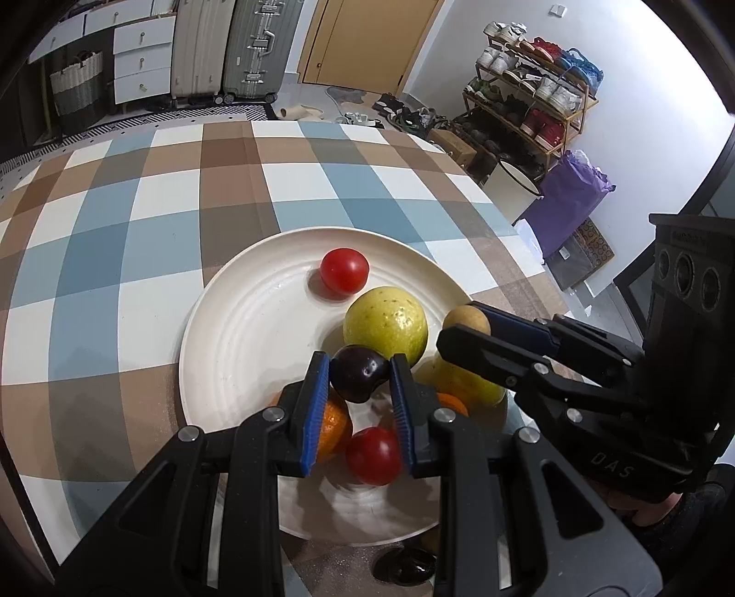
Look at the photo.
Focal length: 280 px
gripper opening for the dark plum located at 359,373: 2.5 centimeters
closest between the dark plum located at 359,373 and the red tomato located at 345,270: the dark plum
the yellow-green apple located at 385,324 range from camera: 16.5 centimeters
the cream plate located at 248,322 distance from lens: 18.6 centimeters
